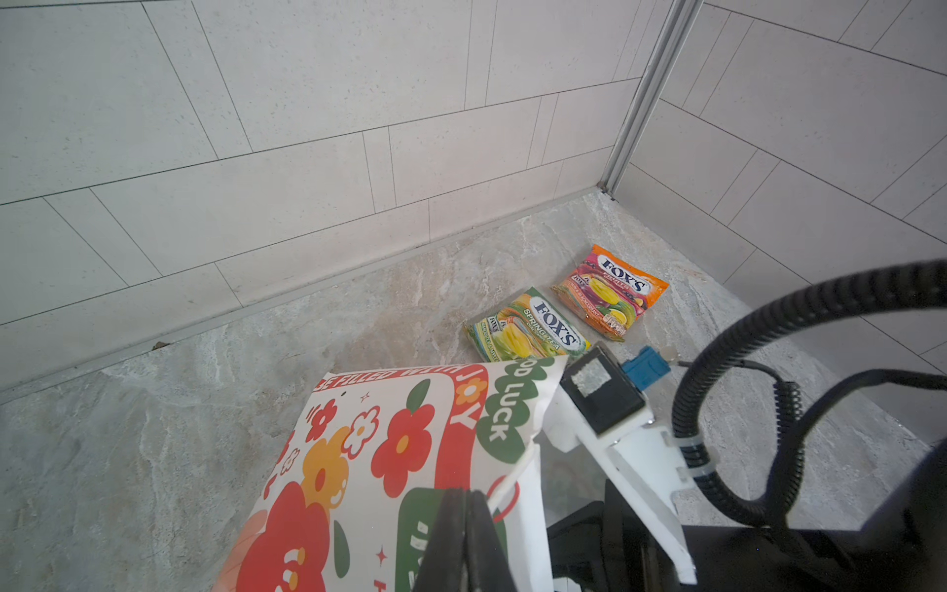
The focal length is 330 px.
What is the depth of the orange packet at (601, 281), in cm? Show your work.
True size ≈ 11.8 cm
Opposite edges: (580, 264), (641, 314)
Apparent size = √((641 − 580)² + (314 − 264)²) = 79 px
Depth = focal length × true size ÷ apparent size = 330 × 11.8 ÷ 79 = 49.3 cm
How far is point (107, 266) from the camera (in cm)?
39.4
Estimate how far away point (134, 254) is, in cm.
40.2
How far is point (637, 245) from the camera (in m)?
0.637
